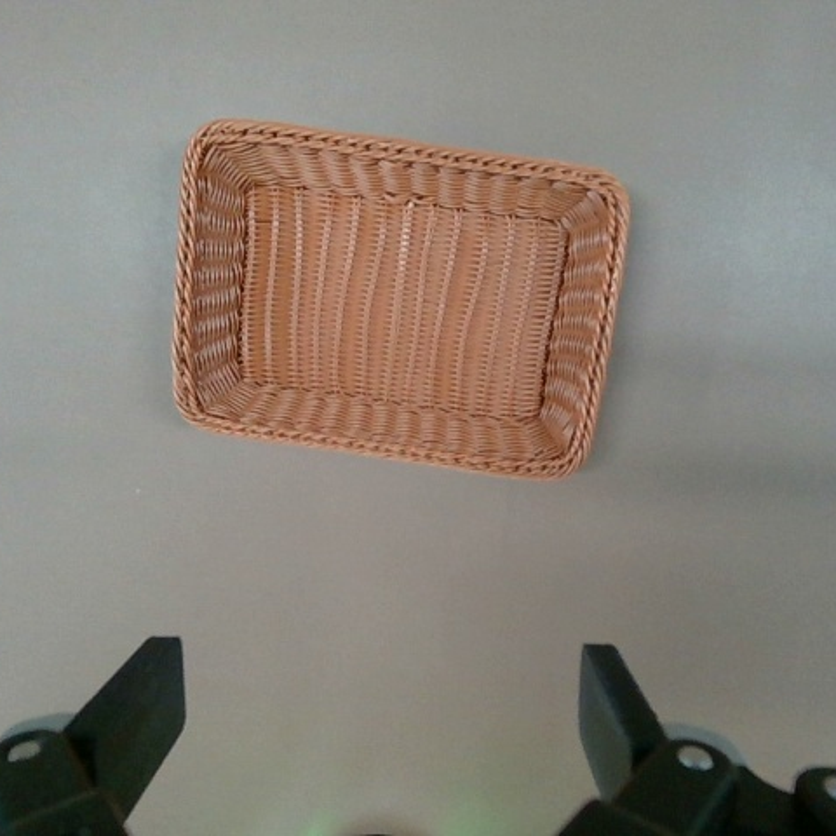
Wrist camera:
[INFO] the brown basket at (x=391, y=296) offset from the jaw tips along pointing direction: 42.2 centimeters
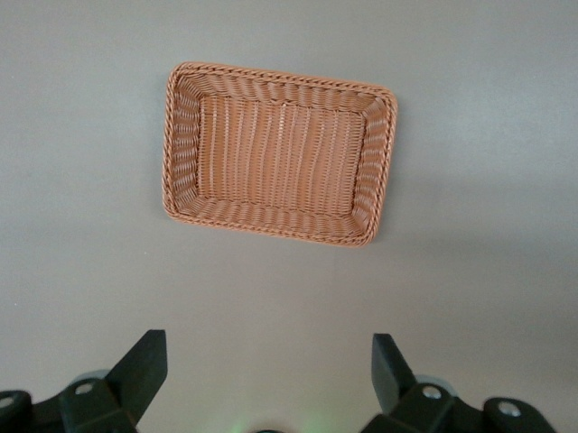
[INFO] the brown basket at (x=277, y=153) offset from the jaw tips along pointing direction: 42.4 centimeters
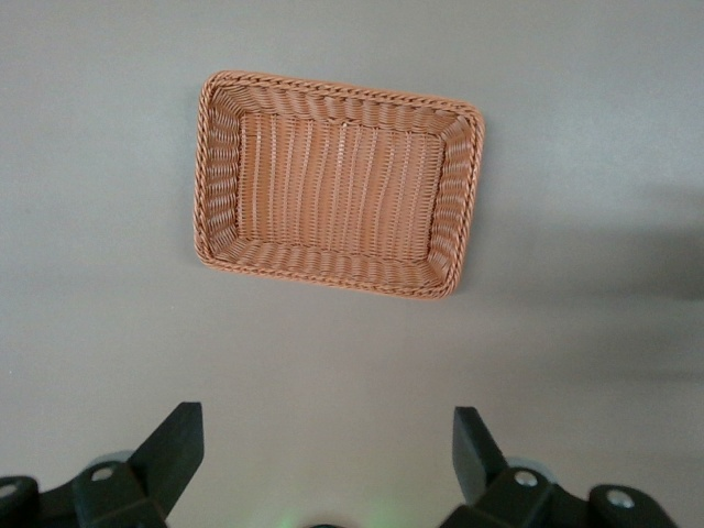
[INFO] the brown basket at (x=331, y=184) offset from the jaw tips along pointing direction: 41.7 centimeters
